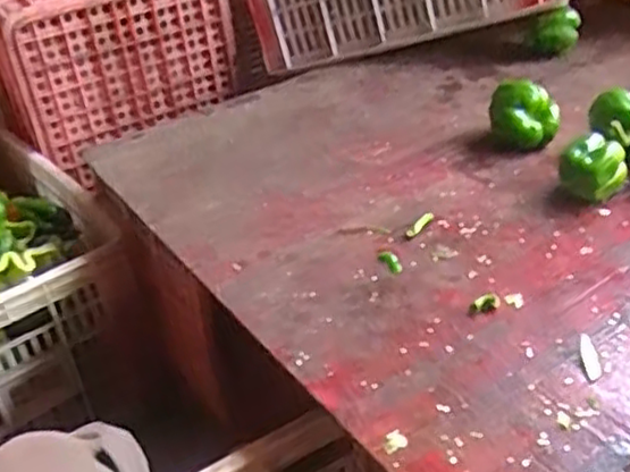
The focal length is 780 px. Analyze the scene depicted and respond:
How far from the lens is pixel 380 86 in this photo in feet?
3.83

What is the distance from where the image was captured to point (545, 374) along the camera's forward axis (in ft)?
2.13

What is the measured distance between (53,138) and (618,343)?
94.2 centimetres

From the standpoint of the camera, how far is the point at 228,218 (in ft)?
2.94

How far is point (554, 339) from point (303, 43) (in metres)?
0.73

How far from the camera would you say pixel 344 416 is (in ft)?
2.10

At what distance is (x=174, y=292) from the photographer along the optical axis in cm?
100.2

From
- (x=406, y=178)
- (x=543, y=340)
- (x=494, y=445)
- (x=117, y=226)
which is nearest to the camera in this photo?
(x=494, y=445)

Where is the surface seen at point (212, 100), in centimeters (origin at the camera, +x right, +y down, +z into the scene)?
(-17.6, -23.4, 134.7)

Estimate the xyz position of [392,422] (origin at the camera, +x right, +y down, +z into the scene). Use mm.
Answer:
(63, 152, 629)

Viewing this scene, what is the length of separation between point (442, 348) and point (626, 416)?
16.3 cm

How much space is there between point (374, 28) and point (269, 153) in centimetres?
34.8

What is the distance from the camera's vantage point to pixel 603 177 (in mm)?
834

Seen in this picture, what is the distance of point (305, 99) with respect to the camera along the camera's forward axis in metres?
1.14

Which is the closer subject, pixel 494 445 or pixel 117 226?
pixel 494 445

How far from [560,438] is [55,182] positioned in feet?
3.09

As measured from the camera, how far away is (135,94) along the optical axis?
1284 millimetres

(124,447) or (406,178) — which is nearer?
(124,447)

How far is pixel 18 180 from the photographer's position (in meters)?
1.31

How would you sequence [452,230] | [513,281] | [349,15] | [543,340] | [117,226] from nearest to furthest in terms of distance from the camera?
[543,340], [513,281], [452,230], [117,226], [349,15]

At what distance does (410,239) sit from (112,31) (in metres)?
0.64

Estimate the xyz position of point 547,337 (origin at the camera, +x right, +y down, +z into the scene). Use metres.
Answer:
(0.207, 0.091, 0.684)
